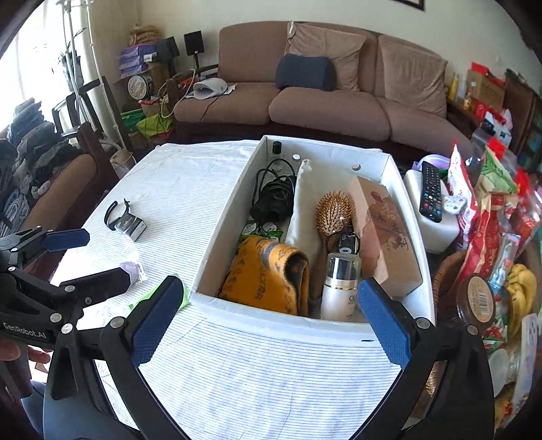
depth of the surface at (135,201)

Maybe 19.7in.

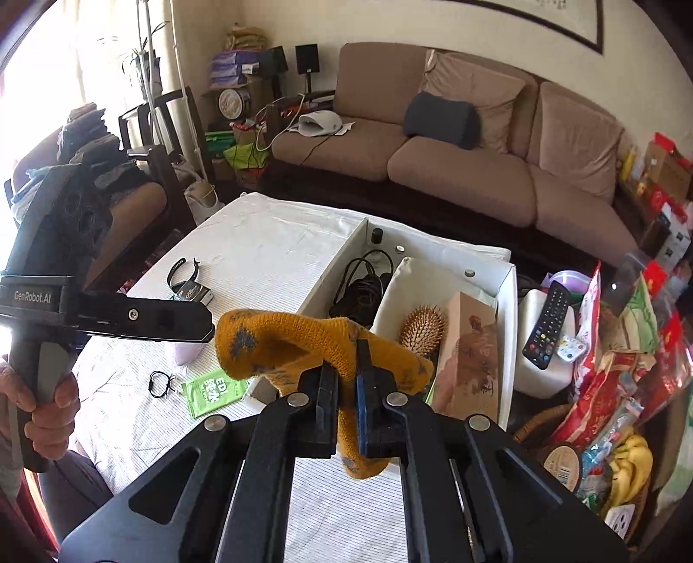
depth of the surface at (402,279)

Maybe 17.3in.

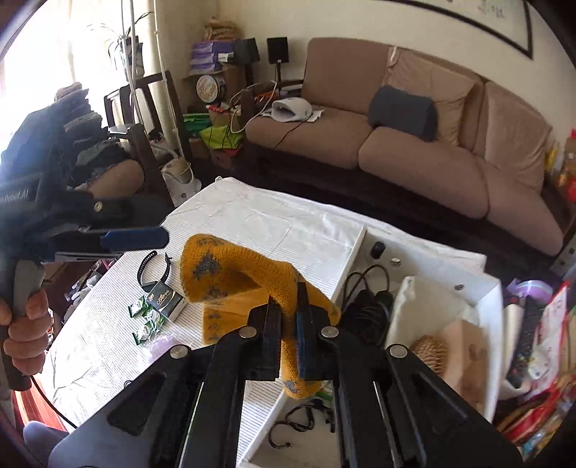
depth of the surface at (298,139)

Maybe 37.6in.

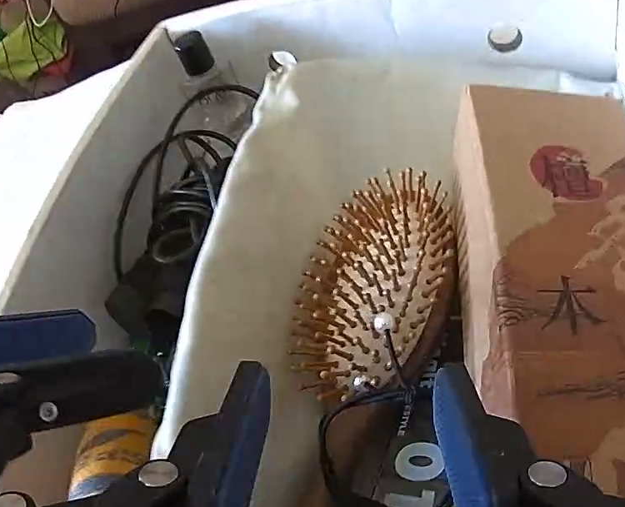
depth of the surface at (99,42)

Maybe 42.8in.

